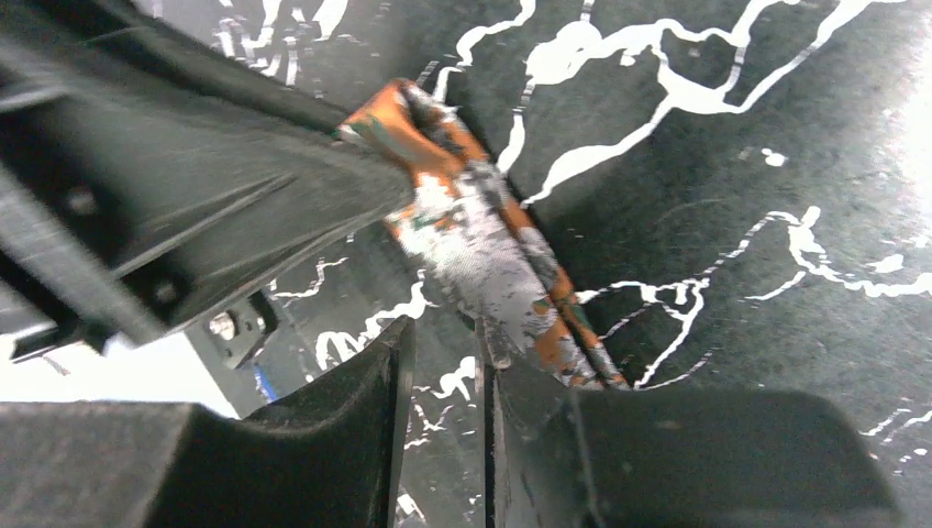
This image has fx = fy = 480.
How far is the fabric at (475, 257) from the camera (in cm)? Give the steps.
Physical span ≈ 3.6 cm
Endpoints: (439, 281), (531, 220)
Span in the image = √((531 - 439)² + (281 - 220)²) = 110 px
Distance = focal length × physical span / span in the image = 480 × 3.6 / 110 = 15.7 cm
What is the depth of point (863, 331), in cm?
10.7
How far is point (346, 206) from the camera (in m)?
0.136
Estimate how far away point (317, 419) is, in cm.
6.8
